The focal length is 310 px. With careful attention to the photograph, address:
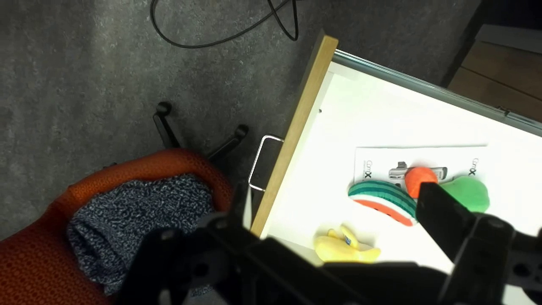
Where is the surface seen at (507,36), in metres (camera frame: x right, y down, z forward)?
(0.595, -0.297, 0.788)

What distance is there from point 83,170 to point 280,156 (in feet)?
4.966

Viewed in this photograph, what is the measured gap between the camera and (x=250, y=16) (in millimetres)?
1145

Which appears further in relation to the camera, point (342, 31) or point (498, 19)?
point (342, 31)

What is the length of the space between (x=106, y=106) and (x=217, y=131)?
0.523 metres

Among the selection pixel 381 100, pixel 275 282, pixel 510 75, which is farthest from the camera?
pixel 510 75

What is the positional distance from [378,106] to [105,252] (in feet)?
2.832

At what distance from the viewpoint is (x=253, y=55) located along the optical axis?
3.943 feet

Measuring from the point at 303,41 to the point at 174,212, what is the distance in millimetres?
753

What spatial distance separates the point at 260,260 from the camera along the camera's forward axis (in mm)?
89

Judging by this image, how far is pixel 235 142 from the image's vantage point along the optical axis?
1.287 metres

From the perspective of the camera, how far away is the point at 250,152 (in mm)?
1382

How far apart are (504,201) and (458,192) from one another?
0.376 feet

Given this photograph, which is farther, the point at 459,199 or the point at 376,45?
the point at 376,45

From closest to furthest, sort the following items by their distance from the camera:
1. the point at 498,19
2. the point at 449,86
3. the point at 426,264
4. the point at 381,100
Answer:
the point at 381,100 → the point at 426,264 → the point at 498,19 → the point at 449,86

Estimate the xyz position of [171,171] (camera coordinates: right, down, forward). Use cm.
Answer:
(-28.2, 5.1, 86.8)

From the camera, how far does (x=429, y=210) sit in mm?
149

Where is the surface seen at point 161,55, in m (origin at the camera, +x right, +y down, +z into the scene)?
(-0.447, -0.398, 1.260)

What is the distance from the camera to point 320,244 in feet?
1.968

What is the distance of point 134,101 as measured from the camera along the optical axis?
1.369 metres

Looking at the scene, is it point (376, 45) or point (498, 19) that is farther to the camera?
point (376, 45)

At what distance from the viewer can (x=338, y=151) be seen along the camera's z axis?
54.0cm

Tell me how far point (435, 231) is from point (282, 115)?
3.803 feet
